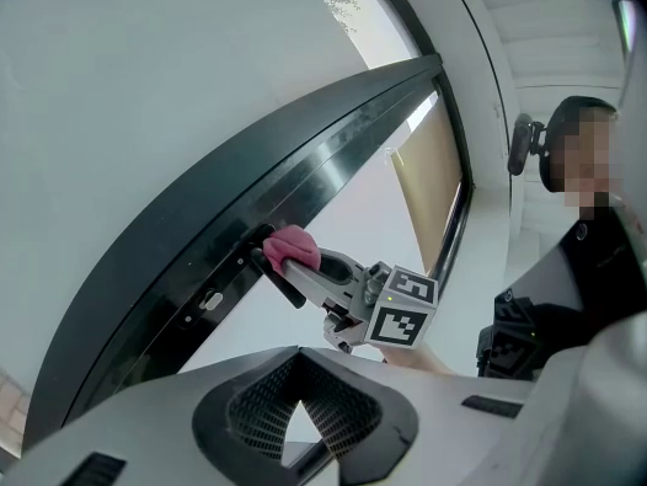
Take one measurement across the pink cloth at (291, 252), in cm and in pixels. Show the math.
Real size ≈ 6.8 cm
Opposite edges: (271, 263), (314, 241)
Apparent size = √((314 − 271)² + (263 − 241)²) = 48 px
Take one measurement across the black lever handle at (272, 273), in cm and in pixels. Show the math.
Real size ≈ 11.4 cm
Opposite edges: (251, 250), (303, 306)
Apparent size = √((303 − 251)² + (306 − 250)²) = 76 px
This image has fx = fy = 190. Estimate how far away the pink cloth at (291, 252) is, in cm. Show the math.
Depth = focal length × real size ÷ apparent size = 190 × 6.8 ÷ 48 = 26.9 cm
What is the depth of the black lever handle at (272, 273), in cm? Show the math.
Depth = focal length × real size ÷ apparent size = 190 × 11.4 ÷ 76 = 28.5 cm
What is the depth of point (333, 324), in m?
0.257
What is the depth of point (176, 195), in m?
0.194
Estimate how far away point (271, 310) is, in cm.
32.7
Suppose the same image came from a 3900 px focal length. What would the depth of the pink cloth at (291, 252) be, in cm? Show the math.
Depth = focal length × real size ÷ apparent size = 3900 × 6.8 ÷ 48 = 552.5 cm
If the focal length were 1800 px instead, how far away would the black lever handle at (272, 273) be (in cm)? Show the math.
Depth = focal length × real size ÷ apparent size = 1800 × 11.4 ÷ 76 = 270.0 cm
